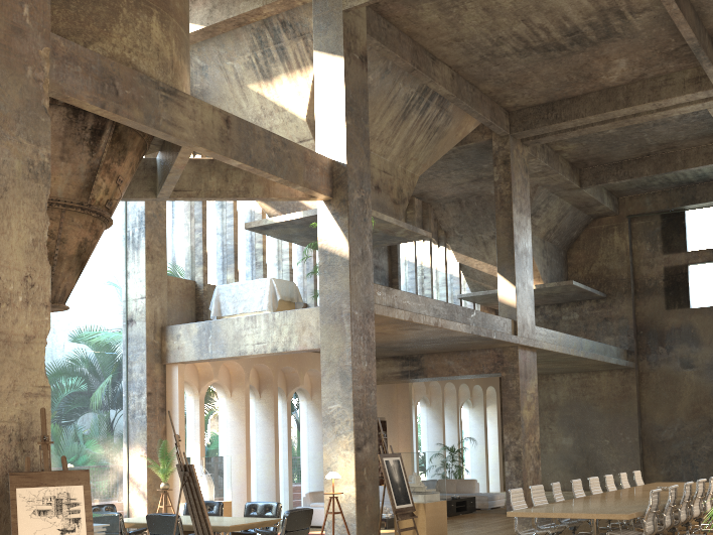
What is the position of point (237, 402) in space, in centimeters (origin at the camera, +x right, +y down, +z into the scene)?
(-250, 282, 1830)

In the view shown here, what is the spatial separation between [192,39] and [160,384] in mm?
6517

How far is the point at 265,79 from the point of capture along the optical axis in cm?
1716

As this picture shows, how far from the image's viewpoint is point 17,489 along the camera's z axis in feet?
24.7

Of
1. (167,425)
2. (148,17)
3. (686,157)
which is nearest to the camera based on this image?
(148,17)

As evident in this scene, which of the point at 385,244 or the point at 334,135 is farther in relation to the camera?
the point at 385,244

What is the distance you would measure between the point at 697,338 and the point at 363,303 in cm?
1653

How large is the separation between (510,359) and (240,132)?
9.95 metres

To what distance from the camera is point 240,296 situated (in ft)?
55.1

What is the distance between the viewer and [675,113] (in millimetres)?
20195

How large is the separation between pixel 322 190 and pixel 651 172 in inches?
533

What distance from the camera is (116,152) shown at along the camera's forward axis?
12.0 meters

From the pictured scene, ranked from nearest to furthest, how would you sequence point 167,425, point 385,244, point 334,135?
1. point 334,135
2. point 167,425
3. point 385,244

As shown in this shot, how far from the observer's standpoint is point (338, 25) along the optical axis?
15.1 metres

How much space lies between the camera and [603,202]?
27.6 meters

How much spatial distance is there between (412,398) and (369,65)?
10625 millimetres

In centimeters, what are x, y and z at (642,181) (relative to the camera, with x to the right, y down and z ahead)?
(861, -254, 2726)

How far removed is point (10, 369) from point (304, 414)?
5397cm

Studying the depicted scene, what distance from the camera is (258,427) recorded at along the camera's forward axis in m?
19.1

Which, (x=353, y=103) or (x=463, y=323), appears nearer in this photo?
(x=353, y=103)

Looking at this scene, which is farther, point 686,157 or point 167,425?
point 686,157

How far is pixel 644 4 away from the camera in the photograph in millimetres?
16459

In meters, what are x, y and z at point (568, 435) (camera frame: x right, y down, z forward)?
(6.94, 5.49, 28.55)
